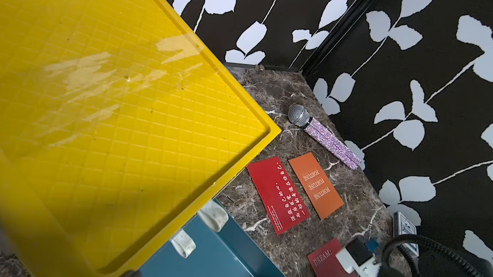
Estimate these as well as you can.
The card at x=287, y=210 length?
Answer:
13.8cm
